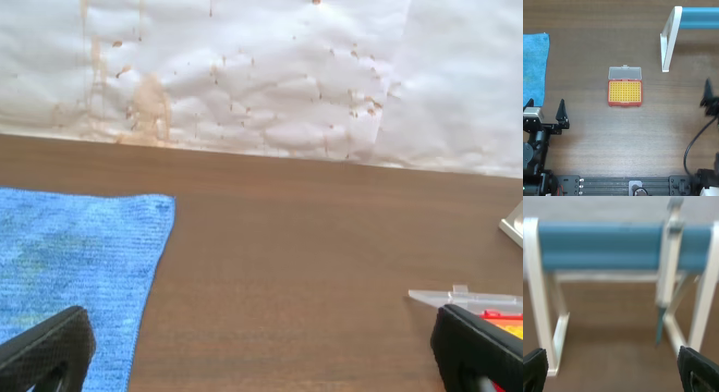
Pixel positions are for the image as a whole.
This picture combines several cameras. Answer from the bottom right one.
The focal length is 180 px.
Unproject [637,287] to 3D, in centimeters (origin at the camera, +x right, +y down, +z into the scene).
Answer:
(5.7, -2.3, 62.0)

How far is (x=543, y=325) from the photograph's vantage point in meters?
0.304

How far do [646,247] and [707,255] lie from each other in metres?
0.095

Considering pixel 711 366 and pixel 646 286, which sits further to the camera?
pixel 646 286

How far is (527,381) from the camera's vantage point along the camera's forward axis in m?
0.074

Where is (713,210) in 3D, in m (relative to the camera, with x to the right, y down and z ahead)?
(0.276, -0.247, 0.542)

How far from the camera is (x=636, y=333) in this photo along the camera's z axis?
453mm

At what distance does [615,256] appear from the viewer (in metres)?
0.277

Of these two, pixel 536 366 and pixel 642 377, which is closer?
pixel 536 366

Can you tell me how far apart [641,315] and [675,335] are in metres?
0.112

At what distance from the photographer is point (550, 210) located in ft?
1.654

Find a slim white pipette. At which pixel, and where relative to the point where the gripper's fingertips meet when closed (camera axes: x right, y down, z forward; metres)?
[668, 273], offset (0.074, -0.062, 0.169)

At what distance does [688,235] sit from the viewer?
0.890 feet

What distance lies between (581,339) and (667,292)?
25.5cm

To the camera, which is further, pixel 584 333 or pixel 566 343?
pixel 584 333

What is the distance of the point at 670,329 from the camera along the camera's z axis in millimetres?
449

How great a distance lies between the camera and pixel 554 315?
0.491 m

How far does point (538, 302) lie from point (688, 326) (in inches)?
14.90
